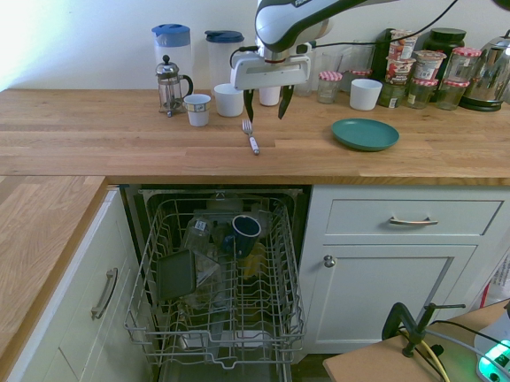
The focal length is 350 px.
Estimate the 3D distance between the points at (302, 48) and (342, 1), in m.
0.26
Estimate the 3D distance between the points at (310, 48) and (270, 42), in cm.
19.8
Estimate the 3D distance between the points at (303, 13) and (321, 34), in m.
0.13
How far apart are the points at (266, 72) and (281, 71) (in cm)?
3.9
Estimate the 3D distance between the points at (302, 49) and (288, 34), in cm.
19.3
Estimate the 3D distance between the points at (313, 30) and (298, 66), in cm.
17.7
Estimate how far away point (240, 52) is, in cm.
81.0
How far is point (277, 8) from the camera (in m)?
0.63
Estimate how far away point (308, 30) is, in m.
0.68
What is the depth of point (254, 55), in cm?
82.1
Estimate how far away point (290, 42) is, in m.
0.66
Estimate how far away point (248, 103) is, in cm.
90.0
